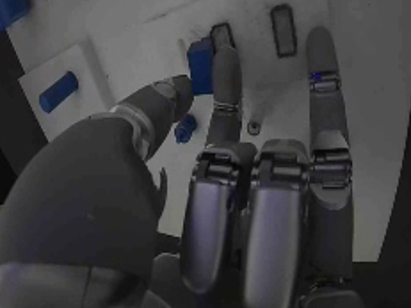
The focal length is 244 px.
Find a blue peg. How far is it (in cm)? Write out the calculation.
Position in the image: (58, 91)
Edges: (41, 106), (75, 77)
Size in the image = √((75 − 41)² + (106 − 77)²) = 45 px
True size ≈ 3.9 cm
Distance = focal length × true size / size in the image = 244 × 3.9 / 45 = 21.1 cm
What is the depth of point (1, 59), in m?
0.328
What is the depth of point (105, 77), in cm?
22.0
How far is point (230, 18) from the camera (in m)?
0.134
